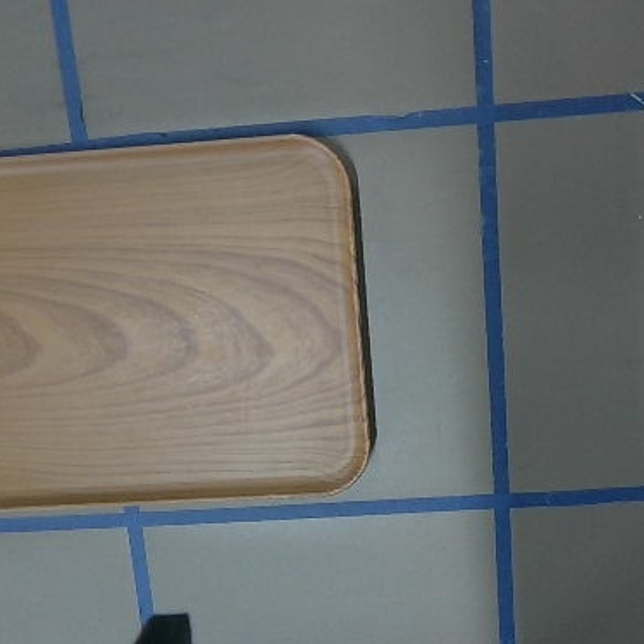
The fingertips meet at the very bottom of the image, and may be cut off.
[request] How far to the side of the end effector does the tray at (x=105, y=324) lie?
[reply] 181 millimetres left
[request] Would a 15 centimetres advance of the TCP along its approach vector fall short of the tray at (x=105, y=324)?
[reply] yes
